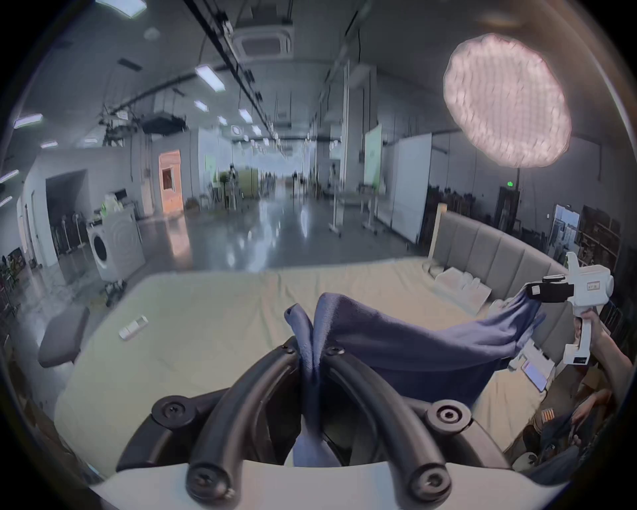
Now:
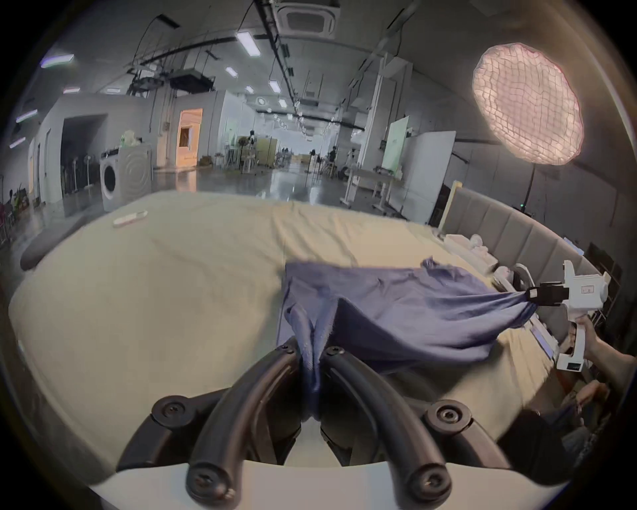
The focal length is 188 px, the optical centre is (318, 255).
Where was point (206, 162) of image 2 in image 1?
[193, 204]
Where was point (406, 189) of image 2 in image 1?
[392, 201]
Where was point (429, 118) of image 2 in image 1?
[402, 117]
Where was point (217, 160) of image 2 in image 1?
[202, 202]
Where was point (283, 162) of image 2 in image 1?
[268, 189]
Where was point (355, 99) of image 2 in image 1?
[327, 113]
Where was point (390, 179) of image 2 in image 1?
[374, 195]
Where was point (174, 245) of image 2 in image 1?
[183, 371]
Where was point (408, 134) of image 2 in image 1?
[384, 143]
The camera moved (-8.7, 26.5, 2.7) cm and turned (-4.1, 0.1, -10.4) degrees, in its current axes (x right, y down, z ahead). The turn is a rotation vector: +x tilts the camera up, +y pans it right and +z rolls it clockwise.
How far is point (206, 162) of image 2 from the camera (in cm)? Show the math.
Match in image 1: (193, 204)
Lens distortion: too large to triangulate
Estimated depth ~ 534.5 cm
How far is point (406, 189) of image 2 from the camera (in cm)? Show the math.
Match in image 1: (392, 201)
Lens distortion: too large to triangulate
Estimated depth ~ 347.8 cm
